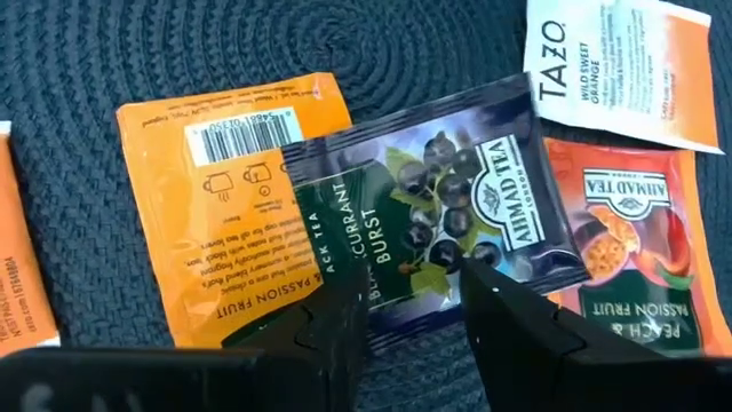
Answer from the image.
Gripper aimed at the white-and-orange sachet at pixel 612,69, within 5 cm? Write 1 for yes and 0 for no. 0
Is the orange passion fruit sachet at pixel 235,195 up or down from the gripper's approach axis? up
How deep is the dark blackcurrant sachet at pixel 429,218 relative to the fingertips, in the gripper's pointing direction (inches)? 0.6
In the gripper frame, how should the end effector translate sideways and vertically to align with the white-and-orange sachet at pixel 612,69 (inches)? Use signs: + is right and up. [3.4, 2.3]
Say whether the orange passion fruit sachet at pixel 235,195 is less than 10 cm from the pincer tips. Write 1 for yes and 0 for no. 1
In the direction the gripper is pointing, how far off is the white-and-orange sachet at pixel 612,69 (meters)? 0.058
